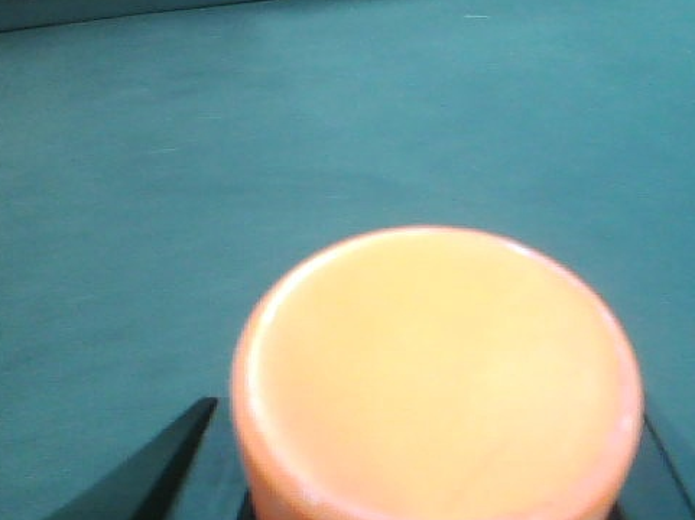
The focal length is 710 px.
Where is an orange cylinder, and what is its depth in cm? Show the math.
Position in the image: (437, 386)
Endpoints: (234, 421), (640, 421)
Size in pixels = 640 - 234 = 406 px
Actual size ≈ 4.4 cm
Distance from the camera = focal length × actual size / size in pixels = 710 × 4.4 / 406 = 7.7 cm
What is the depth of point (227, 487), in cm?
9.0
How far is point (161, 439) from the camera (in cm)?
9.8
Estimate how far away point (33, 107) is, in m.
0.71
